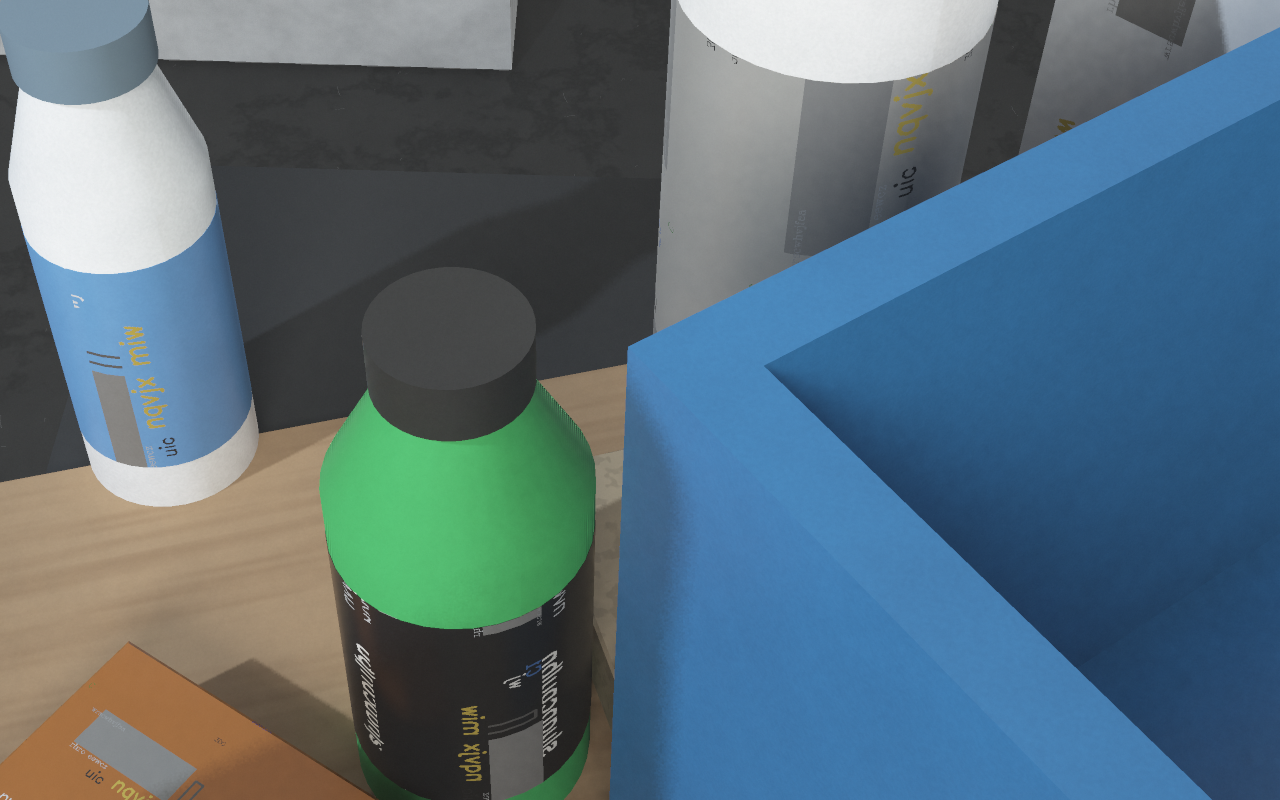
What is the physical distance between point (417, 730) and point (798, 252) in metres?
0.131

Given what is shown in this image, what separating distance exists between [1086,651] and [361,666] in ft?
0.557

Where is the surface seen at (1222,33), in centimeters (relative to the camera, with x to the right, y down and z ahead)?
(13.8, -8.7, 43.0)

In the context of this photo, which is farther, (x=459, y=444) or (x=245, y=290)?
(x=245, y=290)

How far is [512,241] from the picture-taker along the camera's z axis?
52.6cm

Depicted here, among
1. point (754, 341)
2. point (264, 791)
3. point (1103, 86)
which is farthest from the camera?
point (1103, 86)

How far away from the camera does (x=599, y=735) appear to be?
41.1cm

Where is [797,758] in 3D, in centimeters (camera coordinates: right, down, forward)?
(2.3, 5.3, 26.8)

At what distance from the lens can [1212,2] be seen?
427 millimetres

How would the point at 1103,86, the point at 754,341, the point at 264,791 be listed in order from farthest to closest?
the point at 1103,86 → the point at 264,791 → the point at 754,341

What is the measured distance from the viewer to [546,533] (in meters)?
0.330

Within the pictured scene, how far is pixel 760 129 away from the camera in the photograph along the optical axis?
14.90 inches

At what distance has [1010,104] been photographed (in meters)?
1.693

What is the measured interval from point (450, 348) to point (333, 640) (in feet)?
0.455

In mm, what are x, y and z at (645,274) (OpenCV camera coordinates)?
(2, -36, 518)

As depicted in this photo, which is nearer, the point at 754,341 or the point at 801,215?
the point at 754,341

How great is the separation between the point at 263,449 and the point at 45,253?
90 mm

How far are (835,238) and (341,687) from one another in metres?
0.152

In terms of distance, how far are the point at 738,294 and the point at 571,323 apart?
0.241 m

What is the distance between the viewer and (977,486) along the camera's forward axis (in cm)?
32.5

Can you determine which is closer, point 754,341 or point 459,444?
point 754,341

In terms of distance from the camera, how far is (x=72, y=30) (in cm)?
36.3

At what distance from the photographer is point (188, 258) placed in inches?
15.81
